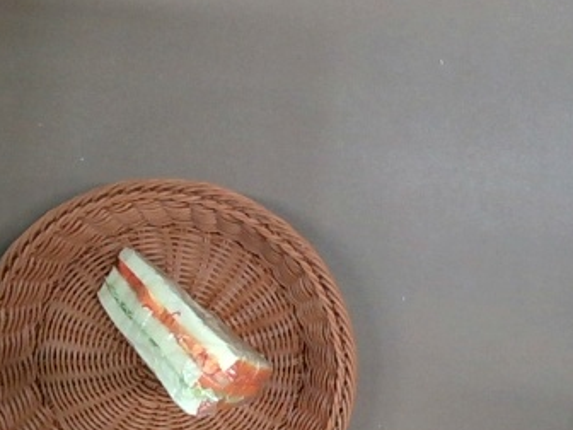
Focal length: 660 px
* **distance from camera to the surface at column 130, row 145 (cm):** 53.7
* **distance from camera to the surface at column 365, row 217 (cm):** 55.2
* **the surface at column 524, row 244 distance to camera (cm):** 56.1
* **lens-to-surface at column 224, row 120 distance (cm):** 54.2
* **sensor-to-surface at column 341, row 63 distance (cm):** 54.7
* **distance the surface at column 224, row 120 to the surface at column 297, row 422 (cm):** 25.2
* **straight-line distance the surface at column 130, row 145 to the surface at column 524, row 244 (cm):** 33.8
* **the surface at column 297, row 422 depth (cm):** 52.9
